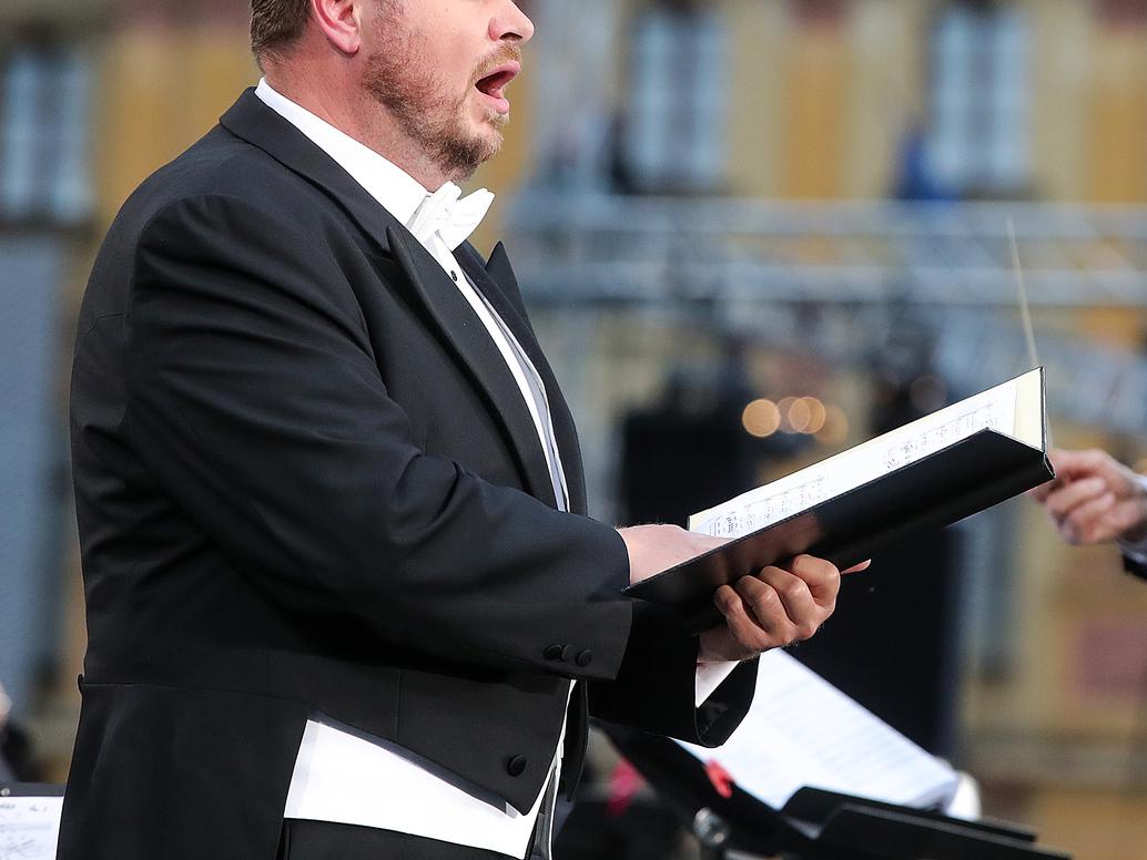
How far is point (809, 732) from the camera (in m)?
7.67
